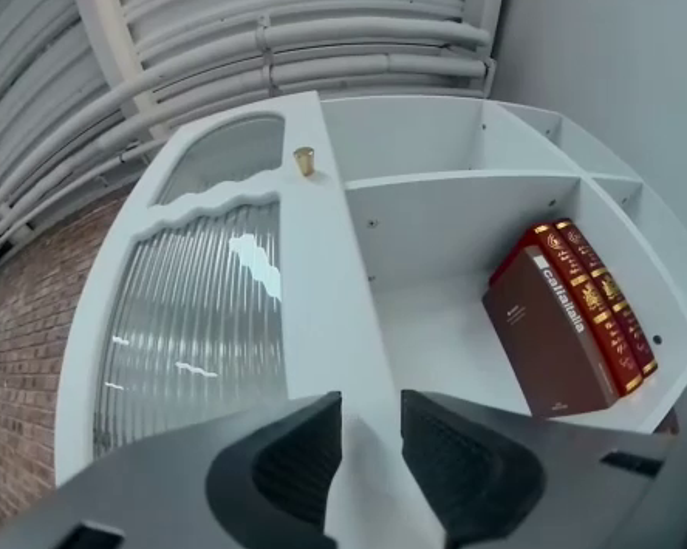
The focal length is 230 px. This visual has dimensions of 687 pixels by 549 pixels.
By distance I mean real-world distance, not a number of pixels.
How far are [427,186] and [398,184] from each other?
3.7 centimetres

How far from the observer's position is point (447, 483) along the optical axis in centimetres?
6.0

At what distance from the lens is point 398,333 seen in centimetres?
39.2

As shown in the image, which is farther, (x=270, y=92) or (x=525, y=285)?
(x=270, y=92)

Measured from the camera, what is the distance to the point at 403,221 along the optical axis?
29.1 centimetres

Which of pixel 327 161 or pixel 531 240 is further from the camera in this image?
pixel 531 240

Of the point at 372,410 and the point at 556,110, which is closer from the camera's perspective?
the point at 372,410

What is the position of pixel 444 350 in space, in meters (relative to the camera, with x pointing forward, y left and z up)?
(0.367, -0.172, -0.132)

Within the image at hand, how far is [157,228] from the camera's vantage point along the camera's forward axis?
0.669ft

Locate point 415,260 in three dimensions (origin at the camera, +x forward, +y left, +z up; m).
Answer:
(0.368, -0.117, 0.023)

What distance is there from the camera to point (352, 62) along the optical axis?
0.76 meters

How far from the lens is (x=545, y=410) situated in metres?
0.26

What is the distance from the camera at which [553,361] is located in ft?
0.80

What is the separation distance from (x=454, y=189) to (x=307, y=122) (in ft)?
0.63

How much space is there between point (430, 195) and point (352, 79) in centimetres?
96.9

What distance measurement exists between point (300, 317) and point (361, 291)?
3.8 cm

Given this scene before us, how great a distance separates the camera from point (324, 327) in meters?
0.13
